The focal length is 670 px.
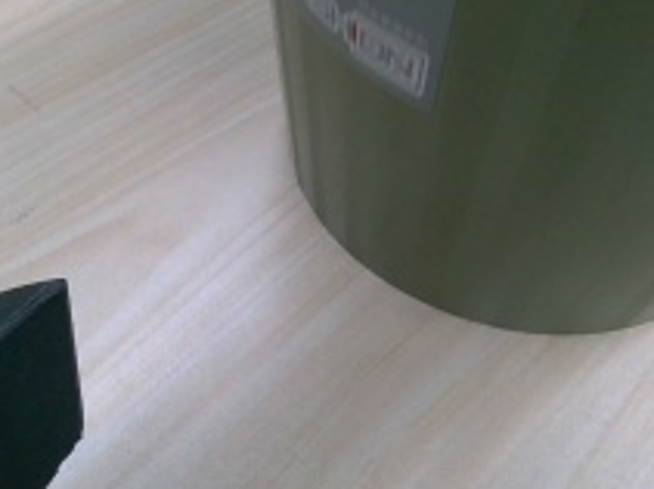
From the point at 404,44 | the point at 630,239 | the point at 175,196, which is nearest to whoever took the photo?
the point at 404,44

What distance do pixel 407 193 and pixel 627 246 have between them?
53 millimetres

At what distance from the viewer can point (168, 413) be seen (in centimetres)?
17.7

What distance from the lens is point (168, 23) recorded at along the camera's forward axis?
10.85 inches

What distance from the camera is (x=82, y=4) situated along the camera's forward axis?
0.28m

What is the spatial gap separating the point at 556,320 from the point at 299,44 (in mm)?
102

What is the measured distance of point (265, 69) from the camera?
26.0cm

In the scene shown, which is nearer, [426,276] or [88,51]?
[426,276]

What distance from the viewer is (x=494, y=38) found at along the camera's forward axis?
117mm

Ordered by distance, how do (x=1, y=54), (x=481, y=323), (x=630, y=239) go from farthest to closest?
(x=1, y=54) > (x=481, y=323) > (x=630, y=239)

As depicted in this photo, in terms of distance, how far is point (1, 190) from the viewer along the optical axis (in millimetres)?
219

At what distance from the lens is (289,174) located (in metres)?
0.23

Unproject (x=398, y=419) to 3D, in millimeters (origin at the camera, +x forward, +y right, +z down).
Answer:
(178, 19, 47)

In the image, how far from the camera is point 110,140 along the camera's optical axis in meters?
0.23

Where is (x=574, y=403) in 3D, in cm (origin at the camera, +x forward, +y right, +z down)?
(18.3, 6.9, 4.4)

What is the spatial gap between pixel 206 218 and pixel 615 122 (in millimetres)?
132

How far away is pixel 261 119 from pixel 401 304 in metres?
0.09

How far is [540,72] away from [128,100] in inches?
6.73

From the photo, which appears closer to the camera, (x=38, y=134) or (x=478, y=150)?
(x=478, y=150)

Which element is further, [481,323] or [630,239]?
[481,323]

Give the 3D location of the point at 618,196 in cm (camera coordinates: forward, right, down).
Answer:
(13.8, 6.1, -1.0)

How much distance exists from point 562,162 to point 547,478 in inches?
3.38

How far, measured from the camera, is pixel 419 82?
0.14 meters
